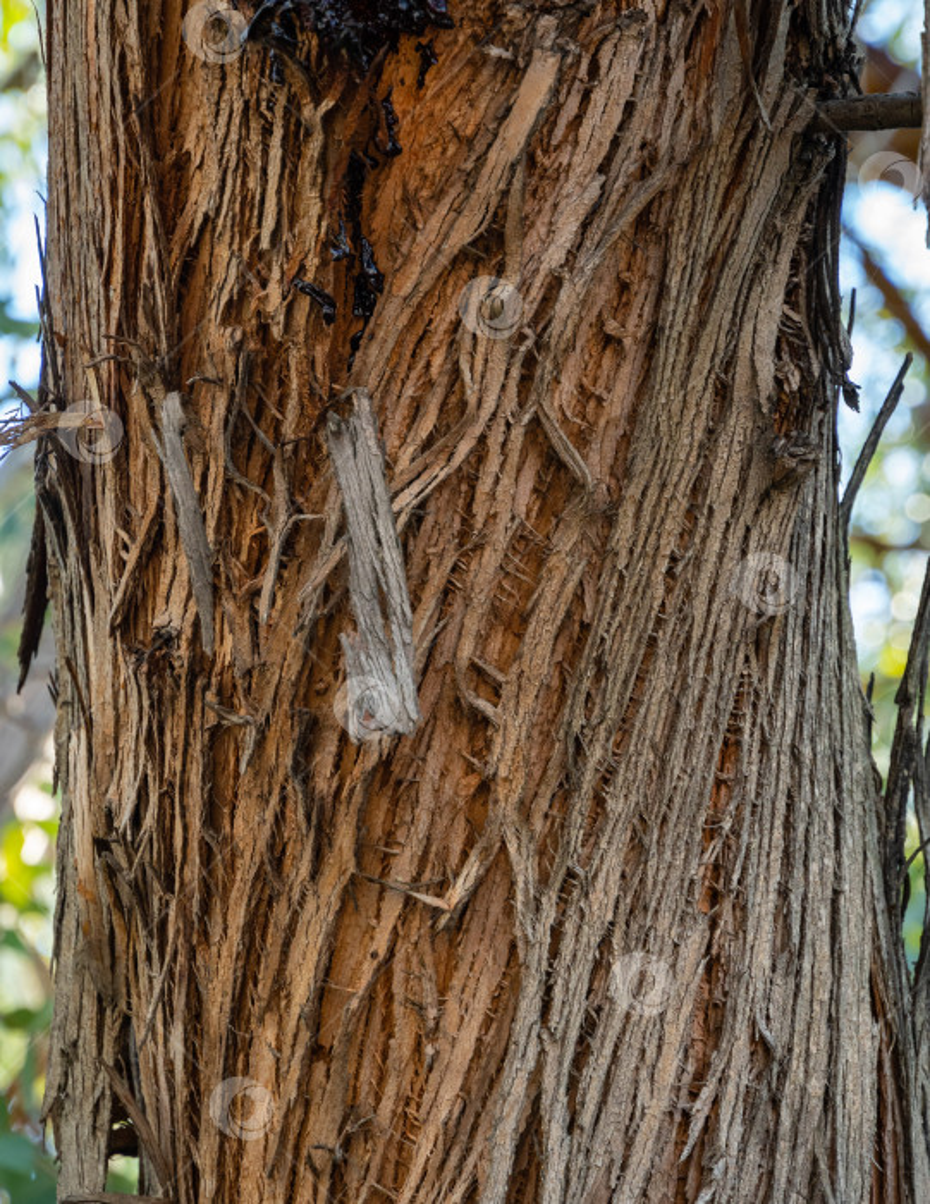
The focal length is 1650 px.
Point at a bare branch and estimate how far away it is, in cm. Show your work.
Position in the image: (872, 442)
Endpoints: (843, 528), (910, 353)
Span in pixels = √((910 − 843)² + (528 − 353)²) = 187 px
Real span ≈ 8.9 cm
Depth = focal length × real span / span in pixels = 1650 × 8.9 / 187 = 78.5 cm
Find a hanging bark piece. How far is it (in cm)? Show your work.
Position in the image: (372, 582)
Endpoints: (354, 389), (385, 733)
Span in pixels = √((385 − 354)² + (733 − 389)²) = 345 px
Real span ≈ 13.0 cm
Depth = focal length × real span / span in pixels = 1650 × 13.0 / 345 = 62.2 cm
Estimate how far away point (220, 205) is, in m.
0.681
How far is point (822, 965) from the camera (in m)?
0.670
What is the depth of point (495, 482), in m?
0.660
